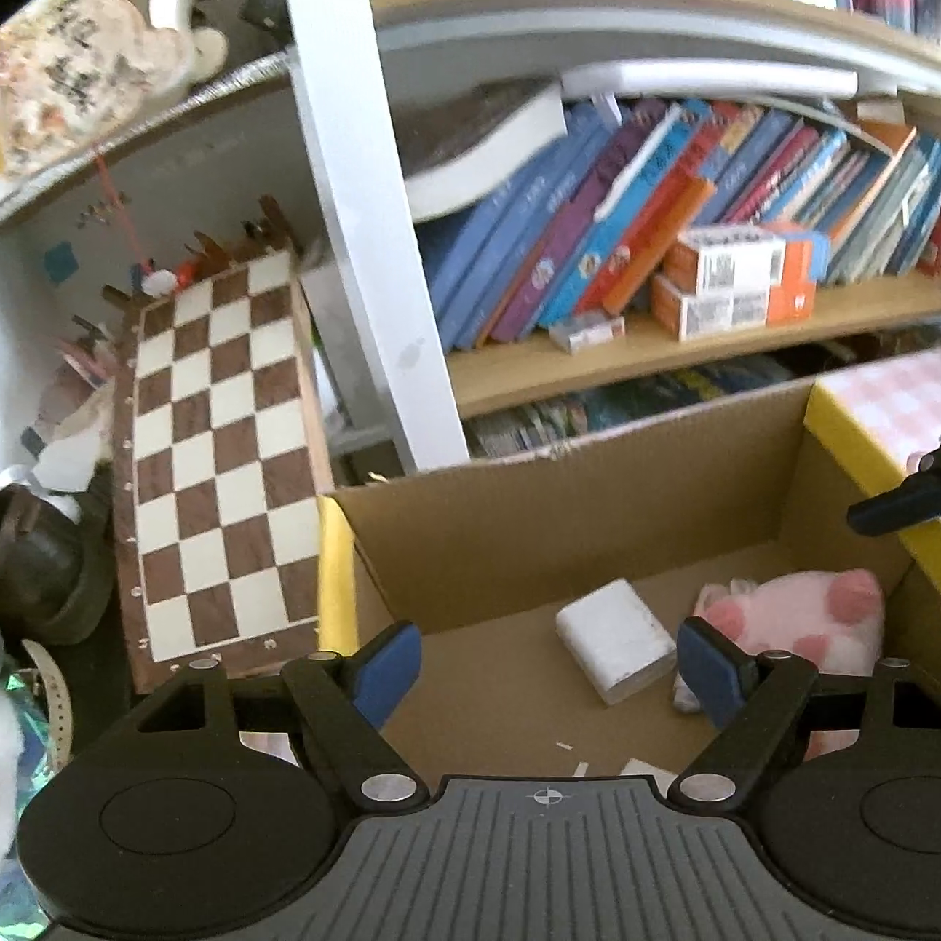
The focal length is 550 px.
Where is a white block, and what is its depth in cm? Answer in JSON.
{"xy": [615, 640], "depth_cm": 25.4}
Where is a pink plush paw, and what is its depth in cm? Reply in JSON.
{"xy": [811, 621], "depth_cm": 19.9}
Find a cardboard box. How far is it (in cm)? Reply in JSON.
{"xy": [622, 490], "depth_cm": 25.2}
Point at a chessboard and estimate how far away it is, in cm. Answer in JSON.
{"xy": [215, 461], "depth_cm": 27.1}
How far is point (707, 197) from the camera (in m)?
0.369
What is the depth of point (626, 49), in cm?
41.6
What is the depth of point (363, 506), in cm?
22.0
